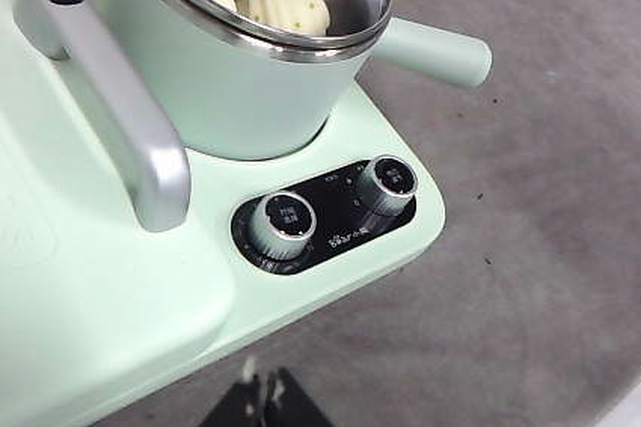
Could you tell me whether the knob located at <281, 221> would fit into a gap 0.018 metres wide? no
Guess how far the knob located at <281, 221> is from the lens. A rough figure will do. 36 centimetres
